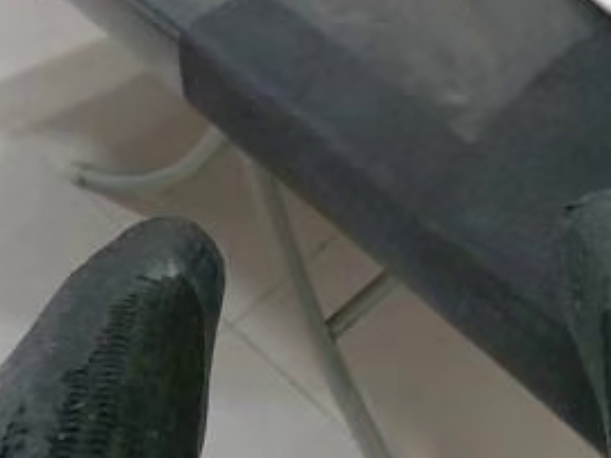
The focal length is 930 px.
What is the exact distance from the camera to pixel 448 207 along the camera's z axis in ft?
0.584

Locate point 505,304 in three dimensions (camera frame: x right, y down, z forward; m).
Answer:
(0.036, 0.013, 0.169)

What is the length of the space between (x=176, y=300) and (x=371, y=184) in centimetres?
10.1

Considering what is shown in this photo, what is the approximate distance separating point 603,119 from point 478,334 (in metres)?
0.053

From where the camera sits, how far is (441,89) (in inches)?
7.66

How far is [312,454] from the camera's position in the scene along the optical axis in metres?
0.893

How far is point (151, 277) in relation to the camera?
84 millimetres

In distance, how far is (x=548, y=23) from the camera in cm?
20.5

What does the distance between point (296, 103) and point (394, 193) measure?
0.098ft

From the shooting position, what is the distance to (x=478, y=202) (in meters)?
0.179

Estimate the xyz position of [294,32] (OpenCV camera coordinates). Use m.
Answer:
(-0.002, -0.044, 0.203)

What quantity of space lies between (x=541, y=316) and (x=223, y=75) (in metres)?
0.084

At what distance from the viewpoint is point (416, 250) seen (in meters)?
0.179

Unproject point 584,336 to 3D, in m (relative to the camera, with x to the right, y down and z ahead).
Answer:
(0.027, 0.010, 0.091)

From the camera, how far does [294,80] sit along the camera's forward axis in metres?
0.195

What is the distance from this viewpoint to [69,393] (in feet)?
0.229
